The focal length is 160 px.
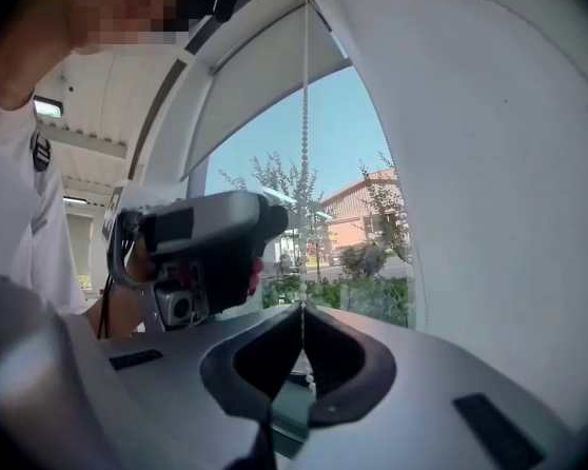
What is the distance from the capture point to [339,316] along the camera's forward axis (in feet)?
0.28

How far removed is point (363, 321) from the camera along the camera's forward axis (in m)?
0.08

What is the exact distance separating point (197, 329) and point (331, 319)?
71 mm

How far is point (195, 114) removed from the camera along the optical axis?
686 mm

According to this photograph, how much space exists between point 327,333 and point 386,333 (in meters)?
0.03

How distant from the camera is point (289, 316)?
0.299 ft

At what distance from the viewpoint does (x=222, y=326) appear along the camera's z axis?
0.08 m

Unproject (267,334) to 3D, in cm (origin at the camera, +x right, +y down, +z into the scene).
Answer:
(-1.4, 5.1, 7.5)

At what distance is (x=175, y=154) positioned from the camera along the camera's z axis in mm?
612

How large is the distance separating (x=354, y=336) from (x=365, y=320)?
1.7 cm

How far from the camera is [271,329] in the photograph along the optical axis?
0.257ft

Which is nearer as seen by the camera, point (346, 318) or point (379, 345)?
point (379, 345)

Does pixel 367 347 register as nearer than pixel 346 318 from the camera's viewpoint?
Yes

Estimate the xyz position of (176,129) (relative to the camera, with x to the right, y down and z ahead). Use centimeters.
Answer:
(-60.1, -51.6, 60.8)

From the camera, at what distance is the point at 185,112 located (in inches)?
25.20
